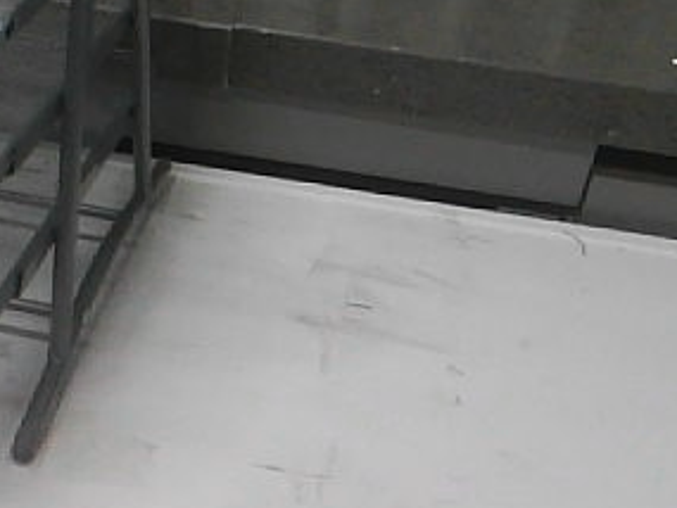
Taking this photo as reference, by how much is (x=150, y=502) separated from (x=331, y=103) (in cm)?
30.6

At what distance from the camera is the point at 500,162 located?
720 millimetres

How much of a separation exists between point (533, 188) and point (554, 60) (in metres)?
0.076

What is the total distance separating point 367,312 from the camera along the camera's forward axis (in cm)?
62.5

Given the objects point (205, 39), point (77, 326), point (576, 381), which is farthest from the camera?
point (205, 39)

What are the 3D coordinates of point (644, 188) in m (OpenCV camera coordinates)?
(0.179, -0.038, 0.724)

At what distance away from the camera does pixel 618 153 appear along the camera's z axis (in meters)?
0.716

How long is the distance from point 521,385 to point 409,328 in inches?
2.57

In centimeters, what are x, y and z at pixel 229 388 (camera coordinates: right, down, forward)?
(-5.2, 6.4, 55.2)

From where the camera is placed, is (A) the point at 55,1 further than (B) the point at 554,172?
No

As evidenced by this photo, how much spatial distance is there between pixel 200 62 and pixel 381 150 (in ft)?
0.398

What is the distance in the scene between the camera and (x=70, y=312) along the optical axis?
1.710ft

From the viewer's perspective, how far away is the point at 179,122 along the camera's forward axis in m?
0.721

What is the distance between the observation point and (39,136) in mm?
466

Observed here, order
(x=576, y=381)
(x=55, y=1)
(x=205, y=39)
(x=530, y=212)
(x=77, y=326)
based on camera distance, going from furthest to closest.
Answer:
(x=530, y=212), (x=205, y=39), (x=576, y=381), (x=77, y=326), (x=55, y=1)

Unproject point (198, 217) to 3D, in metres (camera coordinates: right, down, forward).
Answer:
(-0.082, -0.022, 0.682)

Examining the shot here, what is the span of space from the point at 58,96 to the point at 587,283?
1.092 feet

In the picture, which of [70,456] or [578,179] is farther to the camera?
[578,179]

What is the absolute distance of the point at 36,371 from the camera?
0.539 meters

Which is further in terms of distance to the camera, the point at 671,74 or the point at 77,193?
the point at 671,74

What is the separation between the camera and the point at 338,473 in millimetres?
511

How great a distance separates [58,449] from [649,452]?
10.67 inches

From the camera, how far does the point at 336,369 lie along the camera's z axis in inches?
22.75
